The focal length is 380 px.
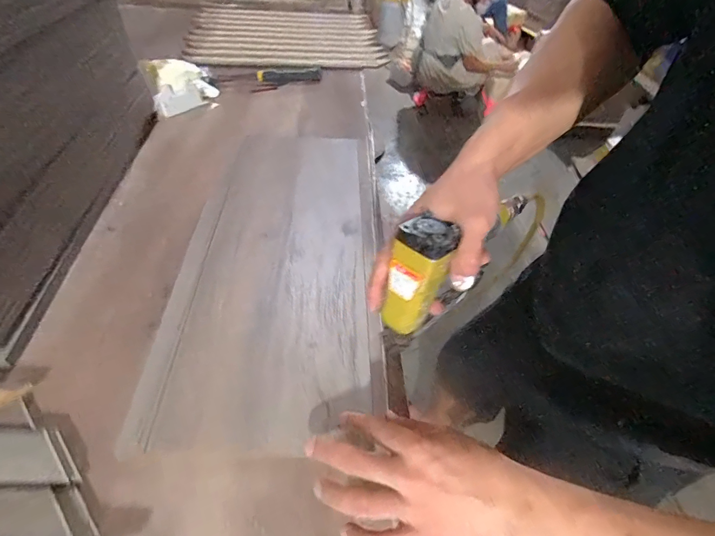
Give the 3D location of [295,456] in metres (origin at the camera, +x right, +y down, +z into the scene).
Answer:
(-0.057, 0.172, 0.344)

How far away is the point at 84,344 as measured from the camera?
425mm

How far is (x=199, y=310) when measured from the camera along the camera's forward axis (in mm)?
436

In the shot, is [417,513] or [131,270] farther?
[131,270]

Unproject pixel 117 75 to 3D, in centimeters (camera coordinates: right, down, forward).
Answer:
(-38.6, -30.9, 60.5)

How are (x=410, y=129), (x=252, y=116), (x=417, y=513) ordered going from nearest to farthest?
(x=417, y=513) < (x=252, y=116) < (x=410, y=129)

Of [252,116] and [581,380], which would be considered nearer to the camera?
[581,380]

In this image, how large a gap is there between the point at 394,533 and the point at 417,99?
2.71 meters

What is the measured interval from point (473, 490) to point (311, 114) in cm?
72.5

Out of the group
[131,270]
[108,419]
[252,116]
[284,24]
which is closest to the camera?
[108,419]

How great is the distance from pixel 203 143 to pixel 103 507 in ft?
1.91

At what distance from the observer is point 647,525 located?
239 millimetres

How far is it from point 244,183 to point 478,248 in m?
0.43

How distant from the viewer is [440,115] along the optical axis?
2.54 metres

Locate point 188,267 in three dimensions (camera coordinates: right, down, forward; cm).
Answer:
(-21.1, 0.0, 47.1)

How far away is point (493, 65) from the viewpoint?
7.800 feet

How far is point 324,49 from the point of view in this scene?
84.56 inches

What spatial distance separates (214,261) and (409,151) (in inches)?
83.61

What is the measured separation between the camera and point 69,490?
319mm

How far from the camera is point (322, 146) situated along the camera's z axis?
0.70m

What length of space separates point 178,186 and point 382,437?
0.49 meters

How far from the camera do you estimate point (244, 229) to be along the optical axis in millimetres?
530
